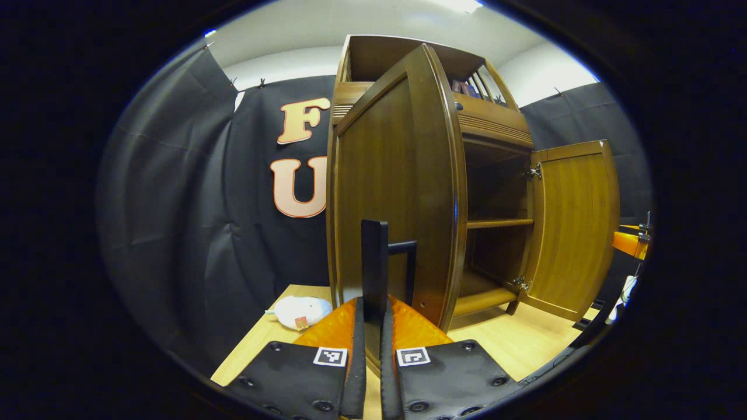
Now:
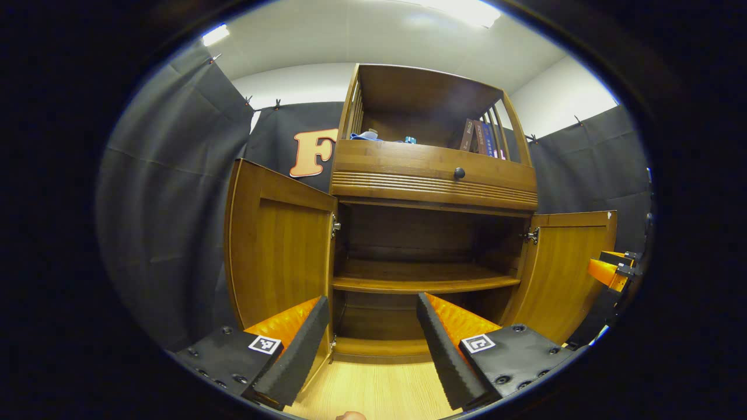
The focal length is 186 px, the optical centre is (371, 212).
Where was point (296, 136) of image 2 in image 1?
[283, 108]
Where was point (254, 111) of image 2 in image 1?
[238, 91]
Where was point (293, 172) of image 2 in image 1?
[280, 140]
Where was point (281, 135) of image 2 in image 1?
[267, 110]
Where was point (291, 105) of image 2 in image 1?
[276, 82]
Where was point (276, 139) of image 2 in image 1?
[262, 114]
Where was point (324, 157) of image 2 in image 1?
[313, 123]
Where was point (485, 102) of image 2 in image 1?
[469, 67]
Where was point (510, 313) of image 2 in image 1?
[530, 258]
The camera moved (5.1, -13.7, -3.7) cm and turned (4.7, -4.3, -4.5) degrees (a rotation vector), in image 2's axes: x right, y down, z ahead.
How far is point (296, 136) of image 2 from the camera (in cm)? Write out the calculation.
Match in image 1: (283, 108)
Lens distortion: too large to triangulate
Estimated depth ≈ 97.8 cm
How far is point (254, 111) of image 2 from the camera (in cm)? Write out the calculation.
Match in image 1: (238, 91)
Lens distortion: too large to triangulate
Estimated depth ≈ 95.8 cm
